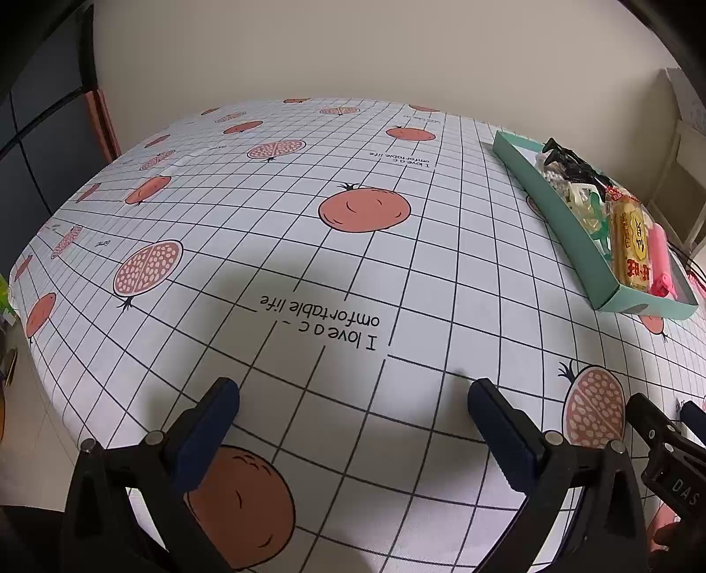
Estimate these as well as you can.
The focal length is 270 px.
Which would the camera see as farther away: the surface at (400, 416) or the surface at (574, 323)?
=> The surface at (574, 323)
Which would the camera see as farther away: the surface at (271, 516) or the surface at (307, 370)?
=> The surface at (307, 370)
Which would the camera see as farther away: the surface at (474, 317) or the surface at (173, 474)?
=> The surface at (474, 317)
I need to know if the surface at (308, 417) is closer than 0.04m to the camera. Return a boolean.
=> False
